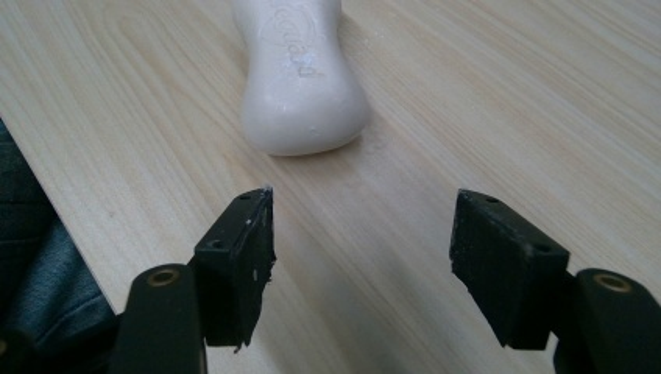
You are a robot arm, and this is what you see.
Query: closest to cam between the point at (155, 156) and the point at (264, 337)?
Result: the point at (264, 337)
Query: Could you work out the distance between the soap at (301, 74) and the point at (356, 98)? [inches]
Result: approx. 0.9 inches
Query: Any idea how far the point at (635, 218) is from the point at (142, 232)? [inches]
Result: approx. 8.2 inches
